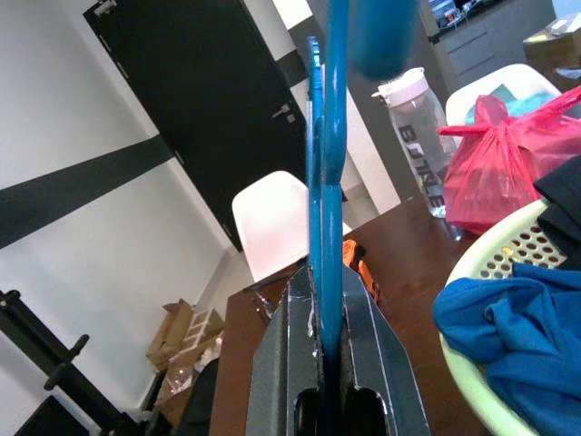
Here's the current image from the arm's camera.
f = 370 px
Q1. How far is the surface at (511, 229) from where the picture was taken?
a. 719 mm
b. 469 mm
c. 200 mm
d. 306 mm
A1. d

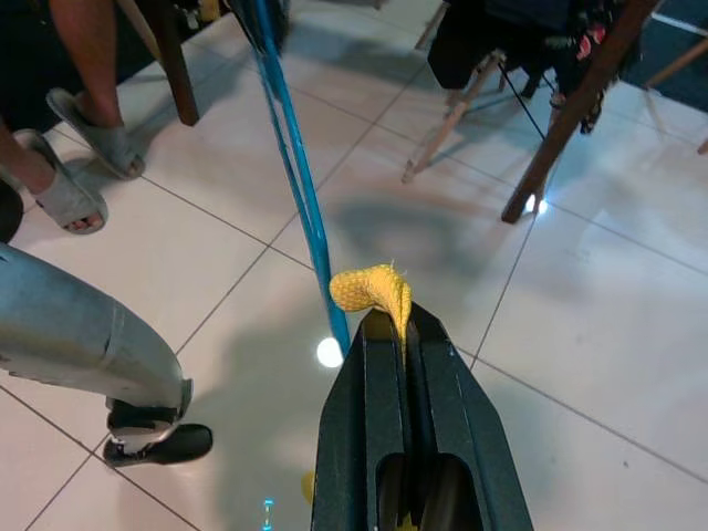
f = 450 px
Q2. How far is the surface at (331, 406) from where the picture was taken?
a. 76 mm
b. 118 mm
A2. a

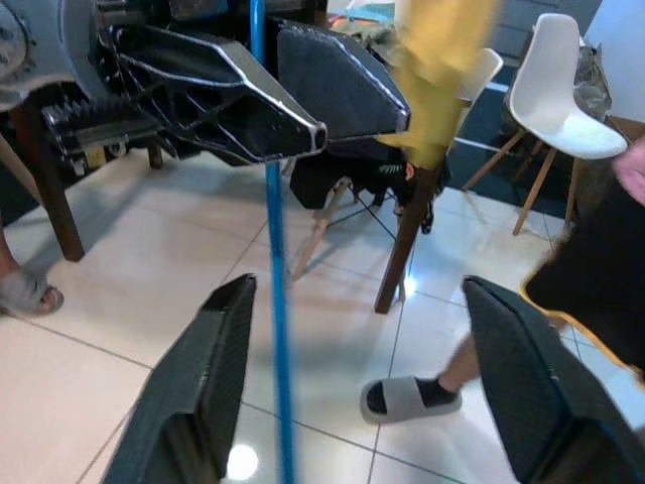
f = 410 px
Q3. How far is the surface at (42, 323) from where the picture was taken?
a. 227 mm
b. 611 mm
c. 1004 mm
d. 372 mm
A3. c

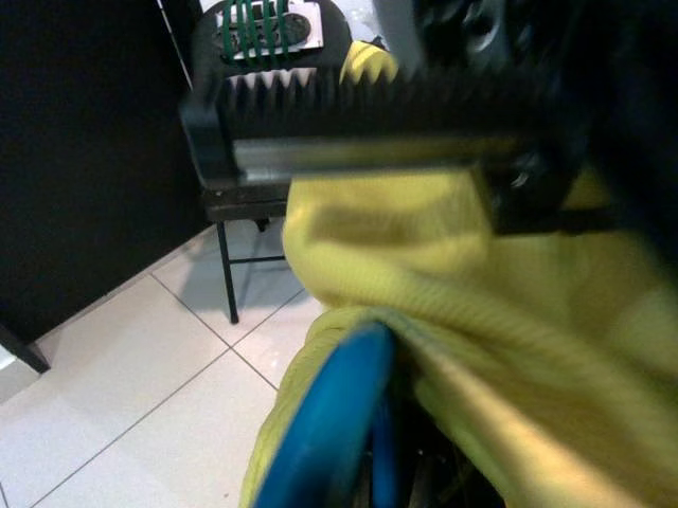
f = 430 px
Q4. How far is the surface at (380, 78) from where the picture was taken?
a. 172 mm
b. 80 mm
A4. b

